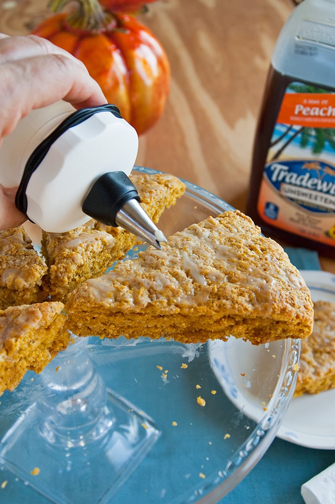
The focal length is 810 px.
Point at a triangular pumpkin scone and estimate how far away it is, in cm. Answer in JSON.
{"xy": [198, 289], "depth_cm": 38.4}
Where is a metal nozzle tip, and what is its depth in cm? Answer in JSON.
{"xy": [139, 223], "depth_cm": 36.3}
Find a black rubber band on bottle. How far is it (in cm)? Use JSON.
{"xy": [48, 144], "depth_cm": 34.7}
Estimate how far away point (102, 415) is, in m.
0.436
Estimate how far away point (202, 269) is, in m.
0.391
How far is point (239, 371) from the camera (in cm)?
43.1
